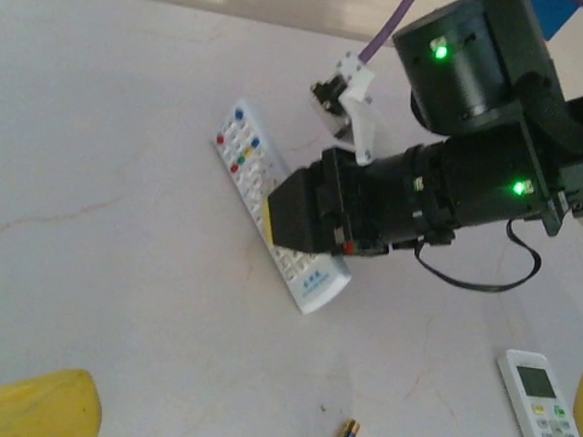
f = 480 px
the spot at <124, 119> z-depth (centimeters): 40.3
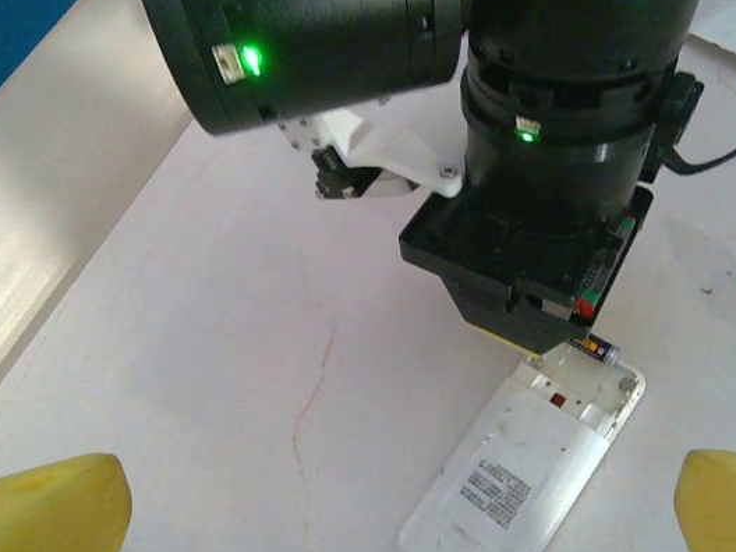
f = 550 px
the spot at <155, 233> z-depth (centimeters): 47.2
